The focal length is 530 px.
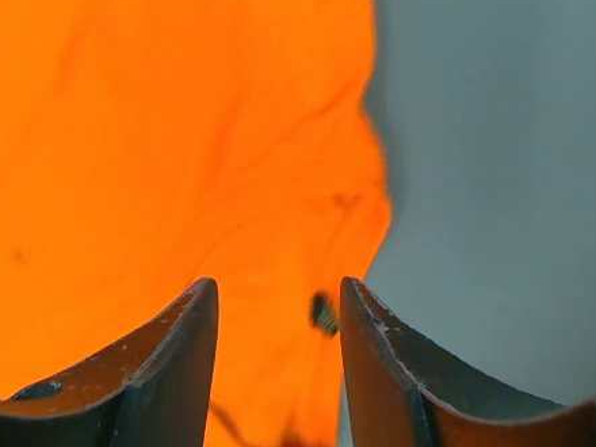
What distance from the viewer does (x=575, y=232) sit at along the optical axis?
26.3cm

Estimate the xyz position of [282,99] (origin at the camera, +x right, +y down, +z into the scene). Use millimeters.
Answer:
(-8, -62, 266)

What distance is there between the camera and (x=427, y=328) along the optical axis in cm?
27.7

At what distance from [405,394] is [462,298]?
21.1 cm

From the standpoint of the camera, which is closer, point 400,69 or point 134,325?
point 400,69

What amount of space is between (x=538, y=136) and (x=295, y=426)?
7.69 inches

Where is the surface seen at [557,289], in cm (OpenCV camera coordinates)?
(13.0, 3.3, 26.8)

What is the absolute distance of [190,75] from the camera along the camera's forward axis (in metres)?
0.269

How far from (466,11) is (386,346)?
211mm

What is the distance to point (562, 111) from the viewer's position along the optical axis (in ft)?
0.838

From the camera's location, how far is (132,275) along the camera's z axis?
287mm

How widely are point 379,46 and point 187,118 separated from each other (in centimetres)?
10.4

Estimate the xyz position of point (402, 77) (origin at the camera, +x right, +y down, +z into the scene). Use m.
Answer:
(0.052, -0.072, 0.261)

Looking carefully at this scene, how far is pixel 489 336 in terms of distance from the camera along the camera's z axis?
27.5cm

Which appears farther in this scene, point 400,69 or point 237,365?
point 237,365

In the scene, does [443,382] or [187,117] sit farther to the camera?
[187,117]

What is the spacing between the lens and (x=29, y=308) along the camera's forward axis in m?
0.296

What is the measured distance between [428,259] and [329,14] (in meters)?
0.132

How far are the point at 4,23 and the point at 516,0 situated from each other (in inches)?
10.24

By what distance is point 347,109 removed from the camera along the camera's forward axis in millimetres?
264

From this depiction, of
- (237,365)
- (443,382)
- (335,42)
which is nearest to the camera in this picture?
(443,382)

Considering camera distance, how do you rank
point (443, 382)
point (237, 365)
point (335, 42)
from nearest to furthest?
point (443, 382), point (335, 42), point (237, 365)

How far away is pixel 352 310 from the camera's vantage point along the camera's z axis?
0.124 metres
